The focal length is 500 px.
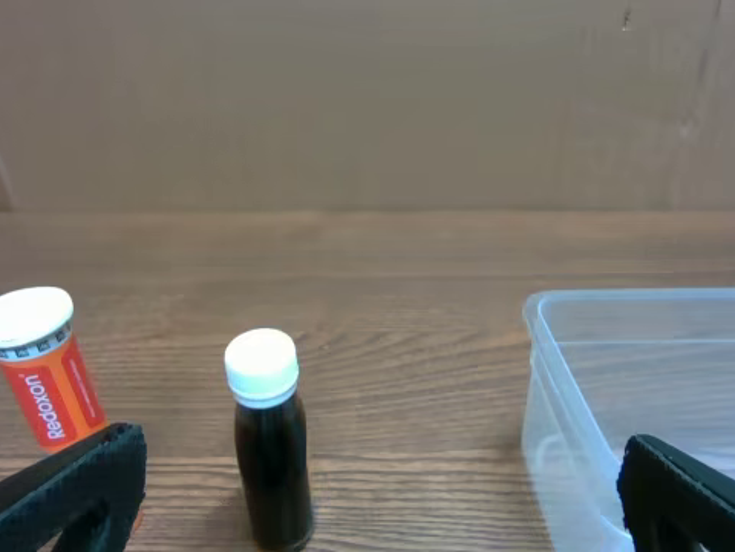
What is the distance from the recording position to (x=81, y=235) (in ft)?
1.853

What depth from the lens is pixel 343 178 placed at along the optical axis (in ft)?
2.000

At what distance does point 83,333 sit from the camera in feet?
1.333

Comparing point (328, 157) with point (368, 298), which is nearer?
point (368, 298)

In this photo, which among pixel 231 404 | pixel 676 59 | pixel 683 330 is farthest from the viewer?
pixel 676 59

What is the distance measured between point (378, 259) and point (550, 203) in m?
0.259

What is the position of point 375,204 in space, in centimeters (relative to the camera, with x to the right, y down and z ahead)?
(1.1, -8.9, 62.5)

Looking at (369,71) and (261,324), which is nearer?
(261,324)

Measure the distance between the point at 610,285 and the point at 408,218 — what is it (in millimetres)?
240

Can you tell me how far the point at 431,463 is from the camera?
29.1cm

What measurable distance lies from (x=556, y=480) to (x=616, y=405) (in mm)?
88

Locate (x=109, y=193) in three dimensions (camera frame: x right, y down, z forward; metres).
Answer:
(-0.319, -0.101, 0.623)

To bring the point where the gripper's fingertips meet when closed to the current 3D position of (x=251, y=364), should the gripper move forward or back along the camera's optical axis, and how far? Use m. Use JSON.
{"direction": "forward", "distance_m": 0.105}

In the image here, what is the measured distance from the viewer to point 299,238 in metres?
0.552

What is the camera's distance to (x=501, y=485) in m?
0.277

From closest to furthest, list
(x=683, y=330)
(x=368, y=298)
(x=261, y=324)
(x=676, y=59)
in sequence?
1. (x=683, y=330)
2. (x=261, y=324)
3. (x=368, y=298)
4. (x=676, y=59)

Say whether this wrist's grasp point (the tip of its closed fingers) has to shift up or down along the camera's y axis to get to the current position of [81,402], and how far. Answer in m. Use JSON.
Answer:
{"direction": "down", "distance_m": 0.020}

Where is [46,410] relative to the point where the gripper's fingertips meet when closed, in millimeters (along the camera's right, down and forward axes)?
(-134, 21, 112)

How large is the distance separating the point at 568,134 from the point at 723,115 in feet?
0.596

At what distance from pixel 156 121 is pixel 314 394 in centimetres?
40.8

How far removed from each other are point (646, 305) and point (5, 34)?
0.662m

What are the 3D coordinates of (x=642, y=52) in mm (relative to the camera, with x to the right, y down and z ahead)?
(305, -247, 539)

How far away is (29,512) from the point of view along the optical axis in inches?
2.63

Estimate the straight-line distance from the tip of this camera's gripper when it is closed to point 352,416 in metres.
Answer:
0.237

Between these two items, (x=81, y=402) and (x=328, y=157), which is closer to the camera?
(x=81, y=402)

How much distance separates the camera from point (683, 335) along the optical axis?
27.5cm

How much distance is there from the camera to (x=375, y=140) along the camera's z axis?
587 millimetres
